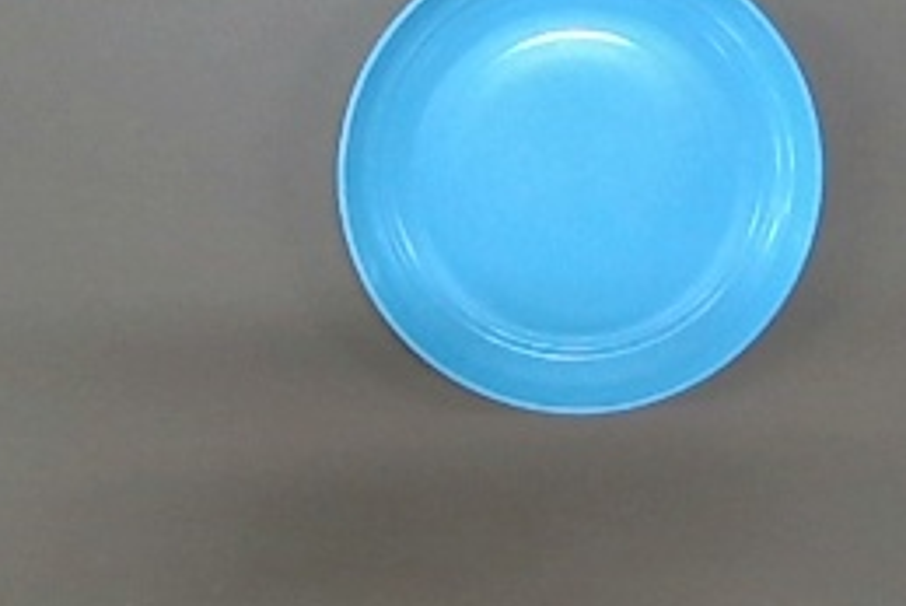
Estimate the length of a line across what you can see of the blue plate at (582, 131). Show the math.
Real size: about 19.5 cm
Edges: (341, 173), (820, 173)
Size in the image = 820 - 341 = 479 px
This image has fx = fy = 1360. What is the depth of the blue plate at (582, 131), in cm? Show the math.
Distance from the camera = focal length * real size / size in the image = 1360 * 19.5 / 479 = 55.4 cm
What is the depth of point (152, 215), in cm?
57.7
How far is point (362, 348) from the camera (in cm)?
58.6
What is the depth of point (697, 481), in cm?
59.5
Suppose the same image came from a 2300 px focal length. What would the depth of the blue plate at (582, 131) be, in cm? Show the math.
Distance from the camera = focal length * real size / size in the image = 2300 * 19.5 / 479 = 93.6 cm
